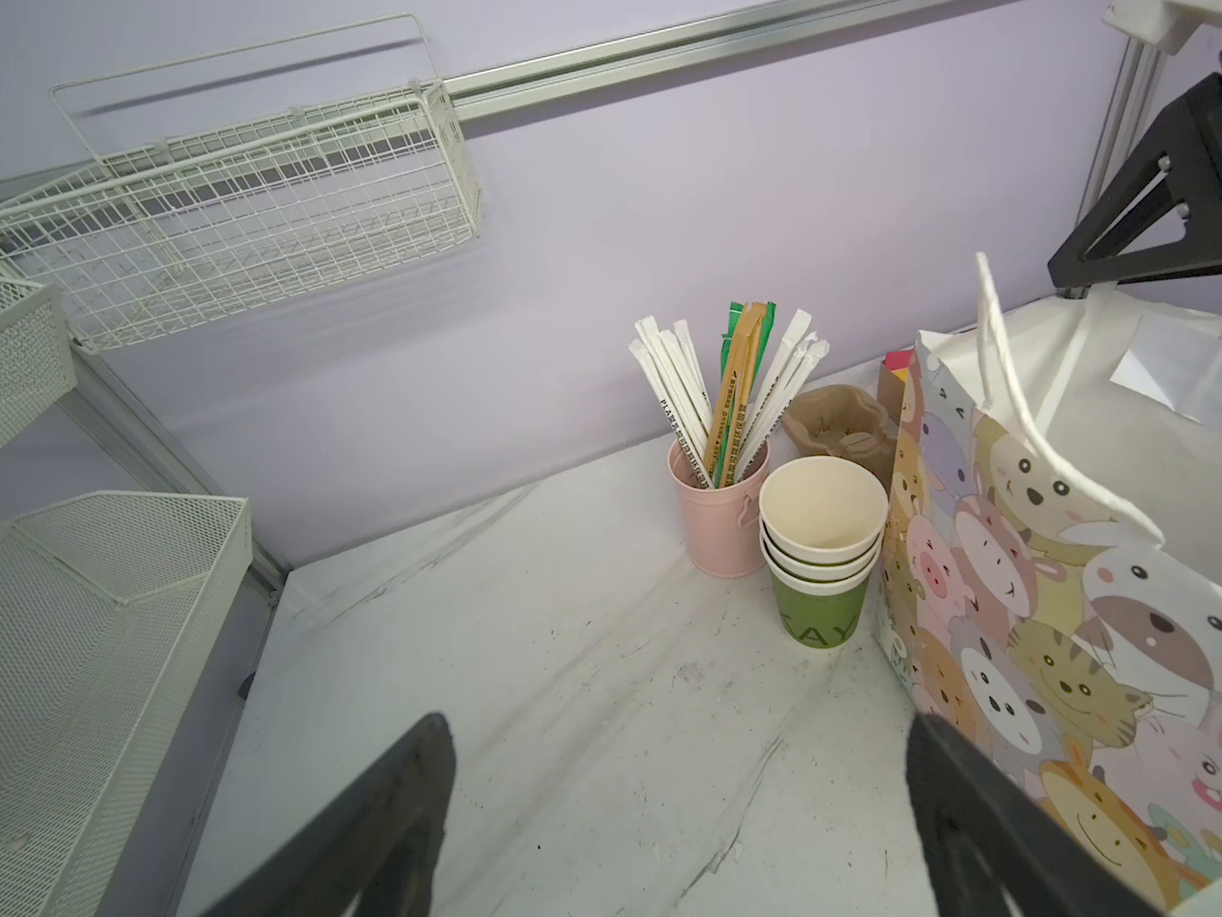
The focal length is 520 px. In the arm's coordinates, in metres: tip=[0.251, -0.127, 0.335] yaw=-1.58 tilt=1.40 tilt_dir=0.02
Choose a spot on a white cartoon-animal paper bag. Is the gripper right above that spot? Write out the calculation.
White cartoon-animal paper bag: at (1181, 727)
Where the gripper would land: below the picture
Offset right in the picture ≈ 0.153 m
Offset up in the picture ≈ 0.039 m
Picture right, in the arm's axes = (cos(yaw), sin(yaw)) = (cos(-1.58), sin(-1.58)) = (-0.009, -1.000)
Picture up, in the arm's axes = (-sin(yaw), cos(yaw)) = (1.000, -0.009)
Move = offset right · picture right + offset up · picture up = 0.153 · (-0.009, -1.000) + 0.039 · (1.000, -0.009) = (0.038, -0.153) m
Goal = tip + move = (0.251, -0.127) + (0.038, -0.153) = (0.289, -0.280) m
Distance to move = √(0.038² + (-0.153)²) = 0.158 m
Lined up (within 0.02 m)? 0.158 ≥ 0.02, so no
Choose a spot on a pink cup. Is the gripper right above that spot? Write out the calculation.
Pink cup: at (722, 513)
Where the gripper would land: below the picture
Offset right in the picture ≈ 0.002 m
Offset up in the picture ≈ 0.287 m
Picture right, in the arm's axes = (cos(yaw), sin(yaw)) = (cos(-1.58), sin(-1.58)) = (-0.009, -1.000)
Picture up, in the arm's axes = (-sin(yaw), cos(yaw)) = (1.000, -0.009)
Move = offset right · picture right + offset up · picture up = 0.002 · (-0.009, -1.000) + 0.287 · (1.000, -0.009) = (0.287, -0.005) m
Goal = tip + move = (0.251, -0.127) + (0.287, -0.005) = (0.538, -0.132) m
Distance to move = √(0.287² + (-0.005)²) = 0.287 m
Lined up (within 0.02 m)? 0.287 ≥ 0.02, so no
